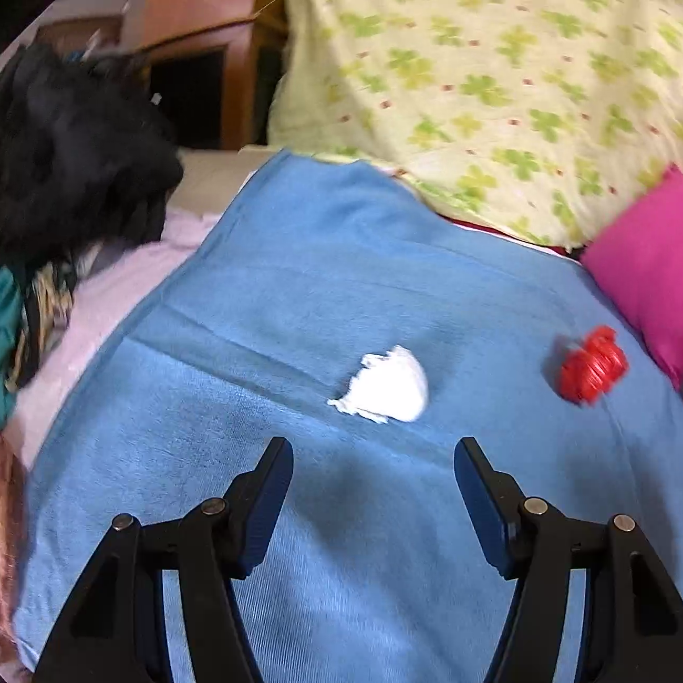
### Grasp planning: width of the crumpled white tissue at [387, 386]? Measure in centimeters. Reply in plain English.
It measures about 5.6 centimetres.

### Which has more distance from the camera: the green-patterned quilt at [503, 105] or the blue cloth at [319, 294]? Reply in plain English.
The green-patterned quilt is more distant.

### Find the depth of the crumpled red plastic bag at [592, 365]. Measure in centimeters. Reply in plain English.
Estimated at 25.3 centimetres.

